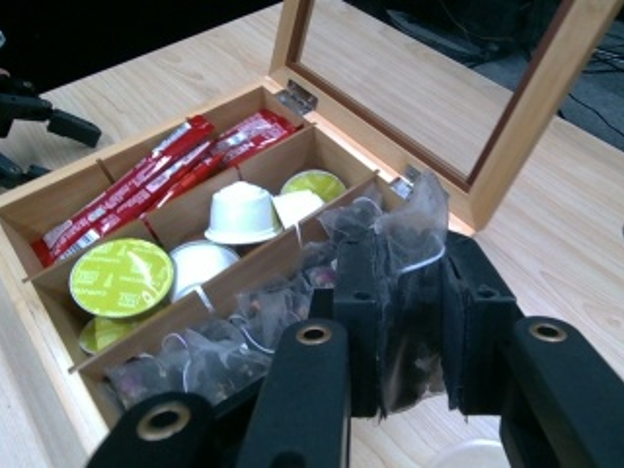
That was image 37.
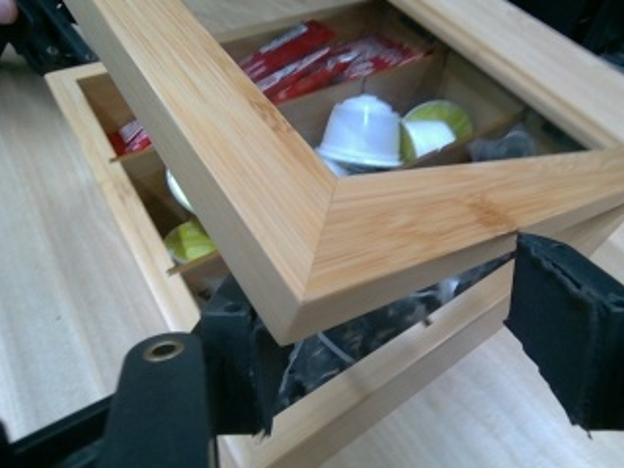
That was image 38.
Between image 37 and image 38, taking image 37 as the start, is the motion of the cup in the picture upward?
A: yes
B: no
A
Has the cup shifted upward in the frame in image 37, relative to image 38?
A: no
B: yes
A
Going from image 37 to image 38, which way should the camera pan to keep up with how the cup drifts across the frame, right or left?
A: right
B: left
A
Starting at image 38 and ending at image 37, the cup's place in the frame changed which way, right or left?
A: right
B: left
B
